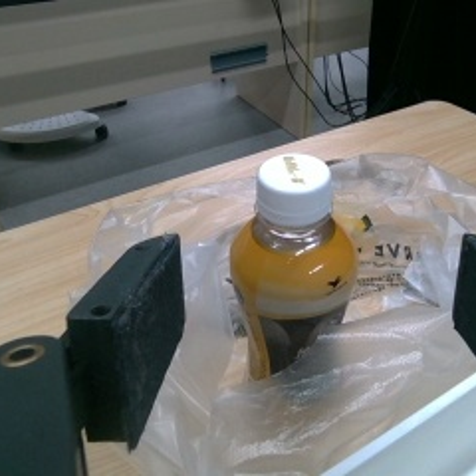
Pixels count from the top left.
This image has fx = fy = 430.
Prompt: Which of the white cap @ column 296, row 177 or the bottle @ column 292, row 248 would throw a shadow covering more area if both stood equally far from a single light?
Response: The bottle.

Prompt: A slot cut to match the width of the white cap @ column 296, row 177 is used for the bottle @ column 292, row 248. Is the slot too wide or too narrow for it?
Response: Too narrow.

